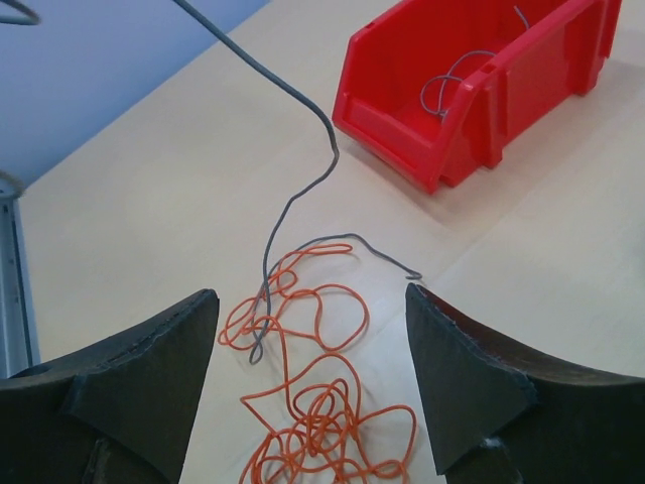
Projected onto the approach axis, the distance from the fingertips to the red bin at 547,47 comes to 15.2cm.
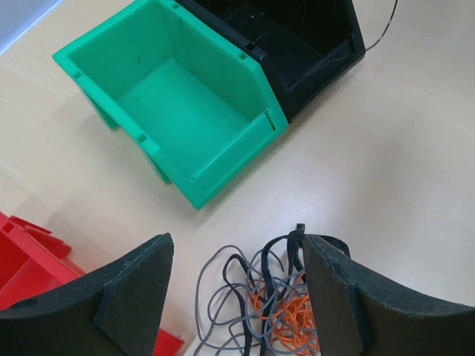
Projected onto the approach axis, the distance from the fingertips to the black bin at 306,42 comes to 30.2cm.
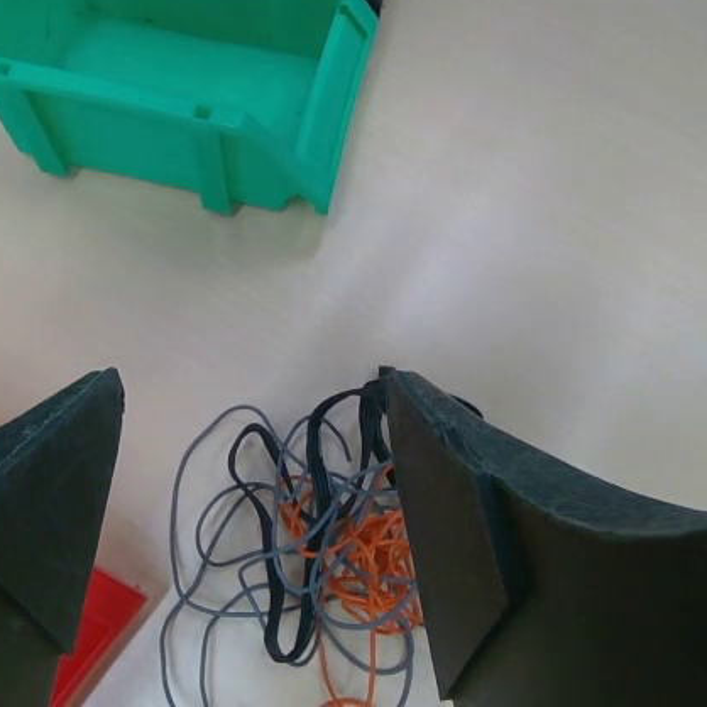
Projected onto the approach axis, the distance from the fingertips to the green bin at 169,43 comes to 27.6cm.
